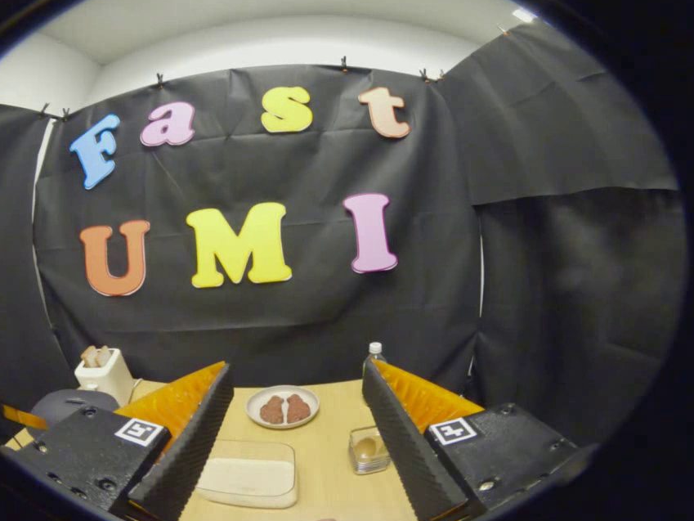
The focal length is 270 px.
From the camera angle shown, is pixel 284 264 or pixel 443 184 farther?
pixel 443 184

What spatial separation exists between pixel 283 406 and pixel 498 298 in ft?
2.95

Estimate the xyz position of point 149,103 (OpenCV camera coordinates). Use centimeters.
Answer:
(-79.2, -79.3, 68.6)

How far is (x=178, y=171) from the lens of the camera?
0.78m

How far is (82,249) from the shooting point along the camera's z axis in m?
0.59

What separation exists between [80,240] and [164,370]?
662 mm

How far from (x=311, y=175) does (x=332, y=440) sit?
0.97 m

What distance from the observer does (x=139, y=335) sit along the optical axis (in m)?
0.71

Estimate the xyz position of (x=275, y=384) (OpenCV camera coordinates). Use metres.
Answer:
(-0.256, 0.542, 0.883)

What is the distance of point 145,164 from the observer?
0.72m

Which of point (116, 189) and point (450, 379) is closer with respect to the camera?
point (116, 189)

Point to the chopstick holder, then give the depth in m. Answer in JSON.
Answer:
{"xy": [368, 450], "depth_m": 0.380}

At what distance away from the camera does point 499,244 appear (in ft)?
3.09

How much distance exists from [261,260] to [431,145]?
0.92 meters

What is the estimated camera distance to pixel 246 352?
856mm

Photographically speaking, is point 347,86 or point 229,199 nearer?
point 229,199

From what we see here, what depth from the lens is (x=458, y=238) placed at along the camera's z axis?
1022mm

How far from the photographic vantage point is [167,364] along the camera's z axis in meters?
0.75

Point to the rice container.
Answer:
(248, 480)
